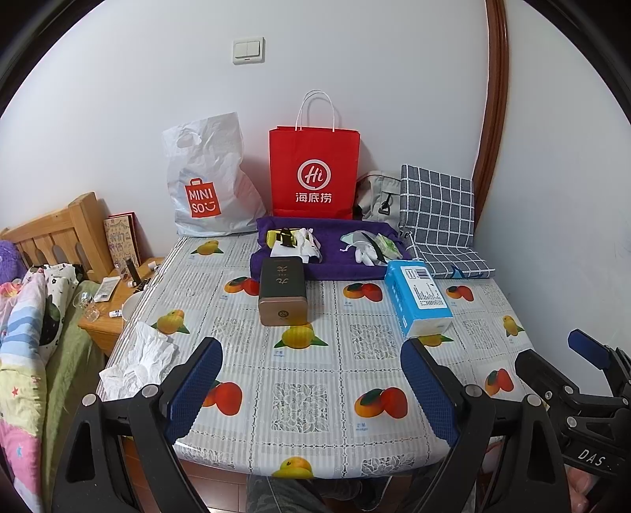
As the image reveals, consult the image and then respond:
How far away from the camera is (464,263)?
554 millimetres

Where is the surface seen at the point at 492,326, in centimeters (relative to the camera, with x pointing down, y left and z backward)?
(11.7, -40.8, -42.7)

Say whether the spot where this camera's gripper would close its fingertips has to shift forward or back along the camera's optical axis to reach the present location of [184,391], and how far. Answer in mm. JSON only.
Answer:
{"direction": "back", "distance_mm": 59}

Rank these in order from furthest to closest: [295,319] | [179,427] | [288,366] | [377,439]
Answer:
[295,319] > [288,366] > [377,439] > [179,427]

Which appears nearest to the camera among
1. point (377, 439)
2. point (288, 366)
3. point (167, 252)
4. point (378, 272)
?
point (377, 439)

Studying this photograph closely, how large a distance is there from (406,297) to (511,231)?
1.797ft

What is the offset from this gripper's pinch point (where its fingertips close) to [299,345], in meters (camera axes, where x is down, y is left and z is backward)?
(0.083, 0.020, -0.260)

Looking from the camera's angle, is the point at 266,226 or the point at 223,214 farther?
the point at 266,226

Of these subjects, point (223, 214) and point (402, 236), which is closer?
point (223, 214)

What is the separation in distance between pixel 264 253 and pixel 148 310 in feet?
0.92

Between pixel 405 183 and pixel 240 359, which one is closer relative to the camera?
pixel 240 359

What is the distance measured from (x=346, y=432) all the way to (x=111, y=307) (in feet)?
2.63

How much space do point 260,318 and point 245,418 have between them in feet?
0.56

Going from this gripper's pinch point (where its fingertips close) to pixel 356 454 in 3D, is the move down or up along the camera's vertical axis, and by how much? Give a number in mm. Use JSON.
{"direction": "down", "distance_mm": 205}

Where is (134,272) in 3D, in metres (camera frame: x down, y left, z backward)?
(-0.008, 0.613, -0.677)

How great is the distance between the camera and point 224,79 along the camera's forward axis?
1.616 ft

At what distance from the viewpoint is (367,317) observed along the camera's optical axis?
44.6 cm

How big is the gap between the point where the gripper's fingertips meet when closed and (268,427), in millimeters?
237

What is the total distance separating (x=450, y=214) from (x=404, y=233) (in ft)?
0.57

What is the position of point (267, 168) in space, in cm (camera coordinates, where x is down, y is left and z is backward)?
(-32.3, 13.5, -68.3)

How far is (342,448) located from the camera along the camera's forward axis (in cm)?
26.0

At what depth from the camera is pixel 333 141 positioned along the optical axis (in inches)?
21.14

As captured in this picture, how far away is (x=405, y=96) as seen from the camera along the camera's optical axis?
54.7cm

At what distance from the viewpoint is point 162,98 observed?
490 mm

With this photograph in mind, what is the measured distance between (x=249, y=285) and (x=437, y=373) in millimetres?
451

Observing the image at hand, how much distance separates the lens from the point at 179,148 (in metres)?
0.44

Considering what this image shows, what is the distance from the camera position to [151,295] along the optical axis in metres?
0.45
